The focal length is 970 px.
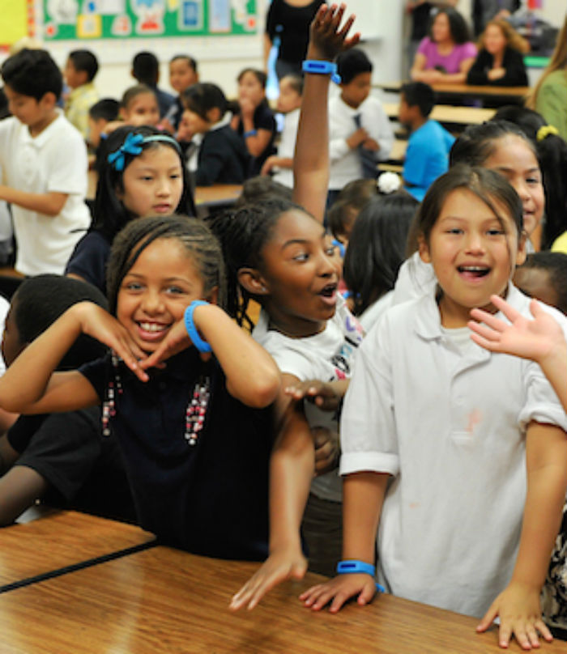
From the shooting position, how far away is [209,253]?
159cm

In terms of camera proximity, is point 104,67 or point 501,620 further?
point 104,67

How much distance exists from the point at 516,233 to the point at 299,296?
16.4 inches

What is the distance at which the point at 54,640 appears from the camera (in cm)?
128

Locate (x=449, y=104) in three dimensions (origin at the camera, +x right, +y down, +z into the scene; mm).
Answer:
(1443, -1934, 8367)

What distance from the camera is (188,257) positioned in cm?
155

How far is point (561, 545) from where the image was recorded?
1473 mm

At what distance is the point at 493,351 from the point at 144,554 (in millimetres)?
648

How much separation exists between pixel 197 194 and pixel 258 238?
11.5 feet

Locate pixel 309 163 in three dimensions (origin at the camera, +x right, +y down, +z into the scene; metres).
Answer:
(0.06, -0.35, 2.10)

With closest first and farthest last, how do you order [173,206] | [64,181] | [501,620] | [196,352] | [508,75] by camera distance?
[501,620] → [196,352] → [173,206] → [64,181] → [508,75]

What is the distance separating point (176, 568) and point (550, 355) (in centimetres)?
66

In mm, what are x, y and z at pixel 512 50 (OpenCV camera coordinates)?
(1982, -2396, 8359)

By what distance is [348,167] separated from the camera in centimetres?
559

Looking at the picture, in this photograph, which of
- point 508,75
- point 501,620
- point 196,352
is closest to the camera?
point 501,620

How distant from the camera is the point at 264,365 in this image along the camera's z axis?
143cm

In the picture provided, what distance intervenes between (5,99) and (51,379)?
478 cm

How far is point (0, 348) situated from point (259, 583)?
0.99 m

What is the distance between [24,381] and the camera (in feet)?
5.07

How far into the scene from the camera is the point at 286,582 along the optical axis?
4.81 feet

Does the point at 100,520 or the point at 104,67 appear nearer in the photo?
the point at 100,520

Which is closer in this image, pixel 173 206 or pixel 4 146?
pixel 173 206

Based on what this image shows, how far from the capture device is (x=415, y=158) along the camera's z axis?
5.06 metres
